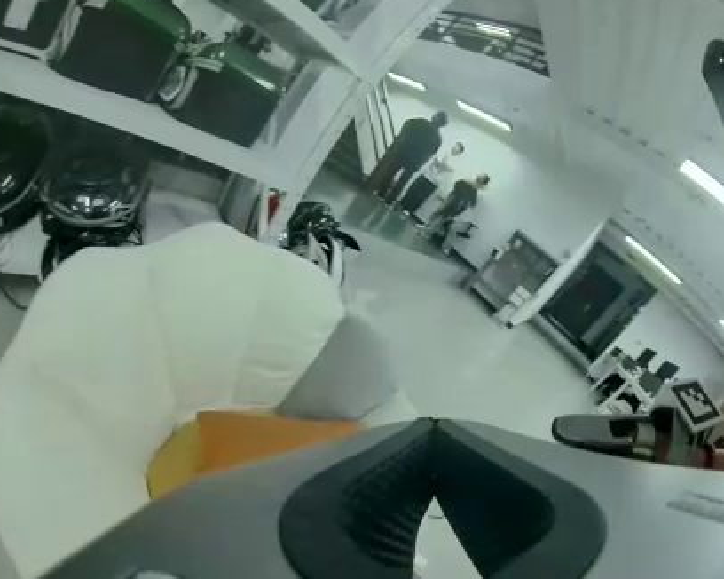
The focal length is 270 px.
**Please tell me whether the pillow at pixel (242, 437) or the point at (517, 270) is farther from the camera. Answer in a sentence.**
Depth comparison of the pillow at pixel (242, 437) and the point at (517, 270): the farther is the point at (517, 270).

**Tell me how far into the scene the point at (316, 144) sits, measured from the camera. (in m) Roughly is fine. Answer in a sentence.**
The depth of the point at (316, 144) is 0.82 m.

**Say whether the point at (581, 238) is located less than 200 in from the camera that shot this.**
yes

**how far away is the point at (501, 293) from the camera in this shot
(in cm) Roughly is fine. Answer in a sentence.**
The camera is separated from the point at (501, 293) by 379 cm.

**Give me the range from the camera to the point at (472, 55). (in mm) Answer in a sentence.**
Relative to the camera, the point at (472, 55) sits at a depth of 3183 mm.

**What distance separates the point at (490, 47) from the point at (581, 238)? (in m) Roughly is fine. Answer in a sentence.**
The distance separating the point at (490, 47) and the point at (581, 238) is roughly 3.49 m.

